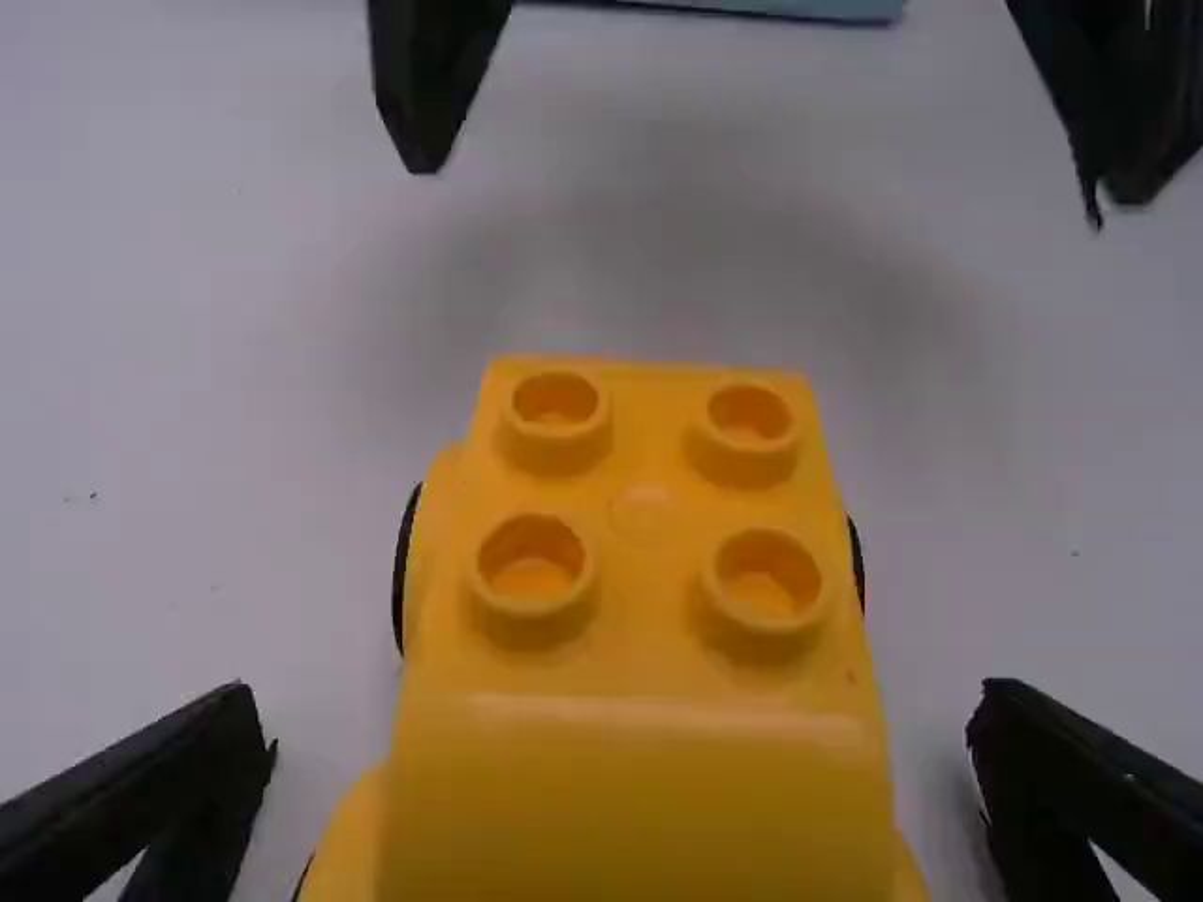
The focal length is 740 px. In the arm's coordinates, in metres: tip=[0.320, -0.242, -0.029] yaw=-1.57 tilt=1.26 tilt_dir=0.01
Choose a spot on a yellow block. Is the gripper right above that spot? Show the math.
Yellow block: at (641, 709)
Spot straight below the gripper: (621, 724)
Error right in the picture ≈ 0.002 m
Error up in the picture ≈ -0.014 m (as if seen from straight overhead; perspective puts the point's pixel above the landing spot)
Picture right, in the arm's axes = (cos(yaw), sin(yaw)) = (cos(-1.57), sin(-1.57)) = (0.001, -1.000)
Picture up, in the arm's axes = (-sin(yaw), cos(yaw)) = (1.000, 0.001)
Move = error right × picture right + error up × picture up = 0.002 × (0.001, -1.000) + (-0.014) × (1.000, 0.001) = (-0.014, -0.002) m
Target = tip + move = (0.320, -0.242) + (-0.014, -0.002) = (0.306, -0.244) m
Distance to move = √((-0.014)² + (-0.002)²) = 0.014 m
Lined up (within 0.02 m)? 0.014 < 0.02, so yes
